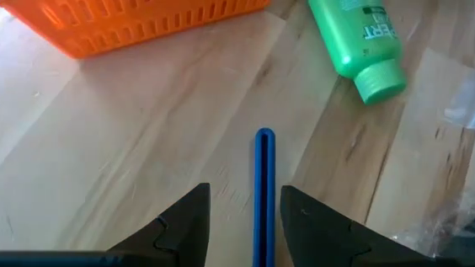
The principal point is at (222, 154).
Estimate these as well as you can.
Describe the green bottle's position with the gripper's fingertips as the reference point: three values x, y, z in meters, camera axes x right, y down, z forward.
(0.064, -0.083, 0.035)
